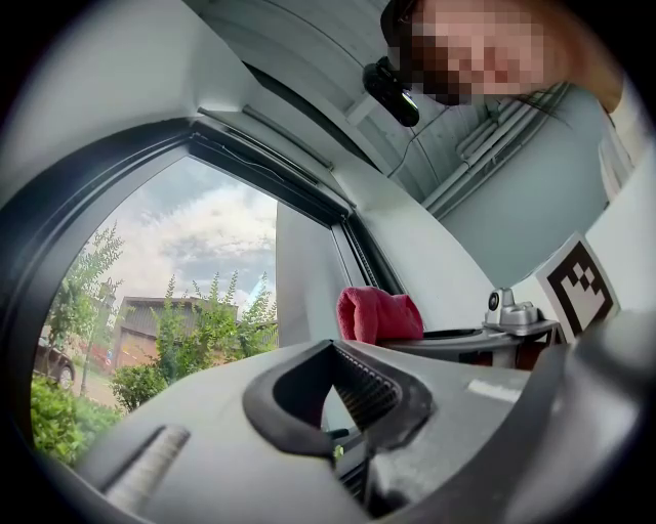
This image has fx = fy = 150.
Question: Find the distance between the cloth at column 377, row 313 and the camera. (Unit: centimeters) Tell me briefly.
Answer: Maybe 12.1 centimeters.

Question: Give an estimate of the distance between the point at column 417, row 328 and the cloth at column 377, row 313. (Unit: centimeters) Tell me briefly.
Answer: My estimate is 5.0 centimeters.

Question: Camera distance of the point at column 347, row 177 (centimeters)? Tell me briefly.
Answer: Its depth is about 89.5 centimeters.

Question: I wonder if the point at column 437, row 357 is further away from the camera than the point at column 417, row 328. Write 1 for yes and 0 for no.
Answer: 0

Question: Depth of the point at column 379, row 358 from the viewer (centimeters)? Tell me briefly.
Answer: Maybe 7.6 centimeters.

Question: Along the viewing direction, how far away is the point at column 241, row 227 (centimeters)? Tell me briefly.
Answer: That's 216.1 centimeters.

